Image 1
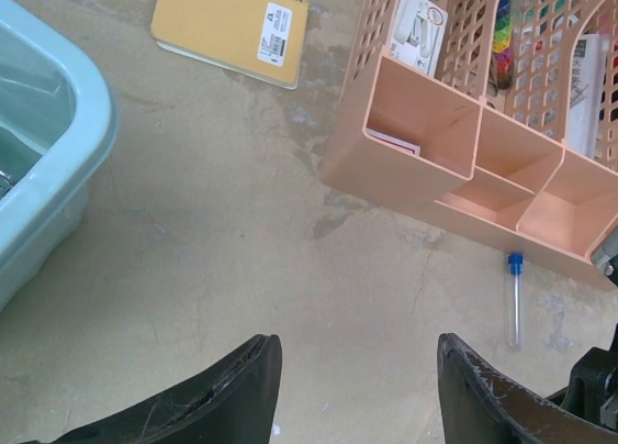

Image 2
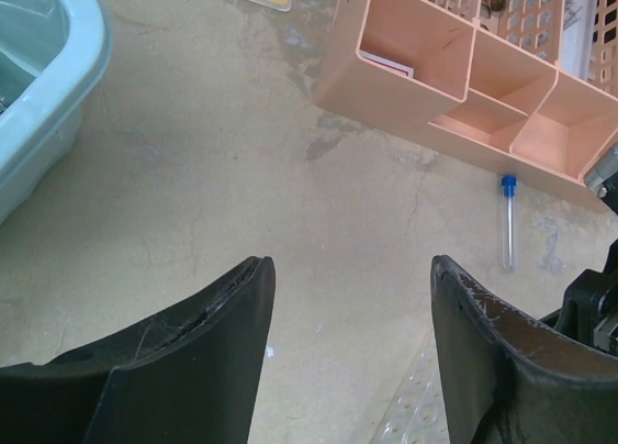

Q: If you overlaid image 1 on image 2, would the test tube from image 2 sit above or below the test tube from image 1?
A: above
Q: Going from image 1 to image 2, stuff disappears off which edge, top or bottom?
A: top
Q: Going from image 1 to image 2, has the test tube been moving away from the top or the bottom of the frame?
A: the bottom
